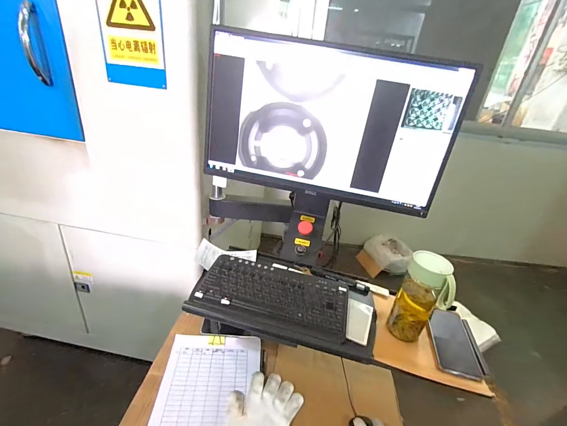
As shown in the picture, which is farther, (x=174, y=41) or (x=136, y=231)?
(x=136, y=231)

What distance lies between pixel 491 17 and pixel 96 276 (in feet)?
8.523

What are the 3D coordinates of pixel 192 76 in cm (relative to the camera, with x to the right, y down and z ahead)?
(-22.0, -33.0, 70.5)

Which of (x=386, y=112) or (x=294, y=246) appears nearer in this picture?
(x=386, y=112)

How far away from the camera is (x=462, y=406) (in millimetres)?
1241

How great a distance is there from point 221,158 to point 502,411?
5.098 feet

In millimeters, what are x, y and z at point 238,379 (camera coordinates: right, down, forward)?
(-101, 372, 653)

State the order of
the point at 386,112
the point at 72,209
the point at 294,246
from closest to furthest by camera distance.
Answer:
1. the point at 386,112
2. the point at 294,246
3. the point at 72,209

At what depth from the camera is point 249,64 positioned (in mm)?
617

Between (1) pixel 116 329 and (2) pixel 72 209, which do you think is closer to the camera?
(2) pixel 72 209

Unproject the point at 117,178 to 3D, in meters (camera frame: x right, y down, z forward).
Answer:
(-0.540, -0.111, 0.950)

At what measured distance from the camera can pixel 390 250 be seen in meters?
2.097

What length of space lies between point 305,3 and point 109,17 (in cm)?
125.4

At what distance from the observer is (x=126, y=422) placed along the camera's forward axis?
1.825 ft

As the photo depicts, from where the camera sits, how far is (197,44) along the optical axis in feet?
2.237

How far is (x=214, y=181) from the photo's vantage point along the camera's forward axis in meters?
0.810

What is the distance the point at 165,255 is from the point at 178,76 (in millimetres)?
724

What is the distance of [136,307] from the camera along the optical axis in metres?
1.188

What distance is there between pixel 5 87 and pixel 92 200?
64.8 centimetres

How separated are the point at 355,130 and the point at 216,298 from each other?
46.6 cm

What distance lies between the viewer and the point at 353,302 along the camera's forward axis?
2.060 ft

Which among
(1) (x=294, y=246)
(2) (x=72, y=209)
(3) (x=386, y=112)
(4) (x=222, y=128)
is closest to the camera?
(3) (x=386, y=112)

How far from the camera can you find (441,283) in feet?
1.678
